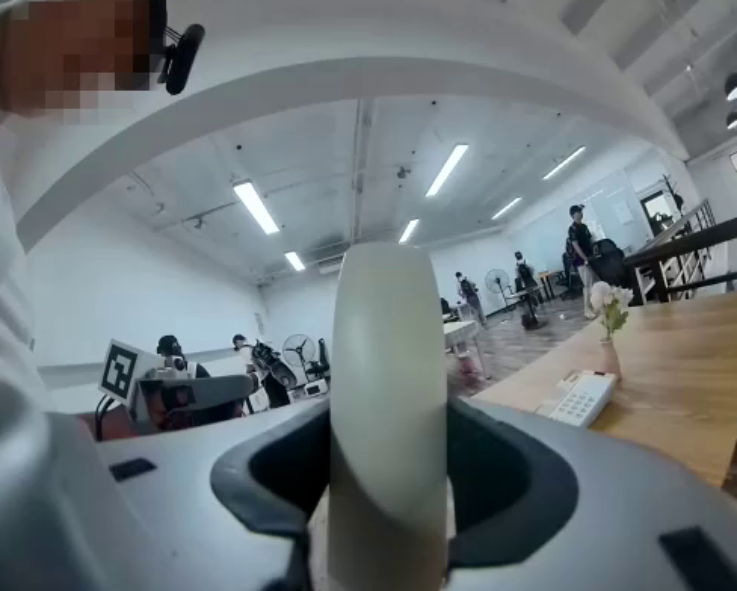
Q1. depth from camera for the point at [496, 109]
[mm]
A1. 2687 mm.

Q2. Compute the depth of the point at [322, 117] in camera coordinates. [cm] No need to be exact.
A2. 219 cm.

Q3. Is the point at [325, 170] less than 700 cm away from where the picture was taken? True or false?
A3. True.

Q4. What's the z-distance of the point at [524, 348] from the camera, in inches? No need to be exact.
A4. 116 in.

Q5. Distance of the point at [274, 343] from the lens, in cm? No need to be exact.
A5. 575 cm.

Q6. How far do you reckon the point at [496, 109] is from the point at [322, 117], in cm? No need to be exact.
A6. 278 cm.

